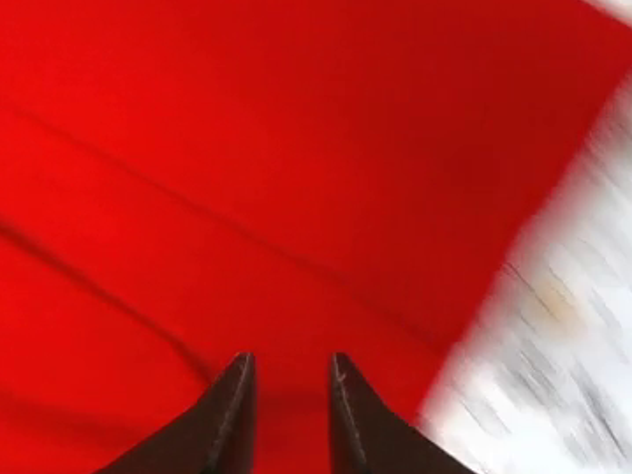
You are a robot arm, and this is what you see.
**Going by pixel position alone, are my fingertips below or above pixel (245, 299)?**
Below.

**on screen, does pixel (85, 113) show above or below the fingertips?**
Above.

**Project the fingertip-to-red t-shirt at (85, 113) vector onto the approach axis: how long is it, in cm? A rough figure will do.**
Approximately 9 cm.

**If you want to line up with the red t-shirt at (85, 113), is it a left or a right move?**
Left.

